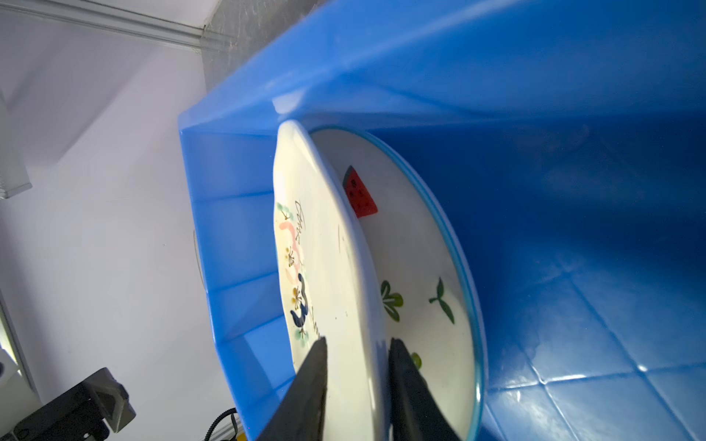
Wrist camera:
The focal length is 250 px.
### Point 563,226 closer than point 231,154?
A) Yes B) No
A

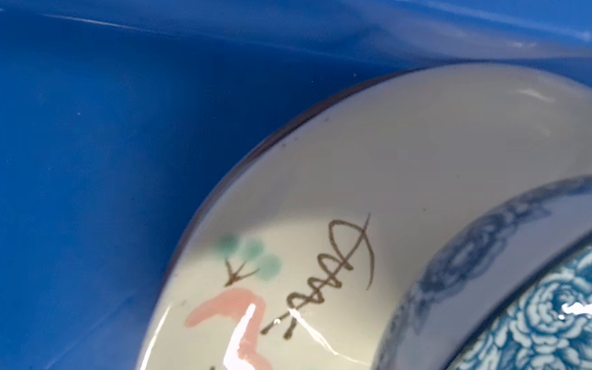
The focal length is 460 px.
### Point 533,9 closer than point 101,226?
A) Yes B) No
A

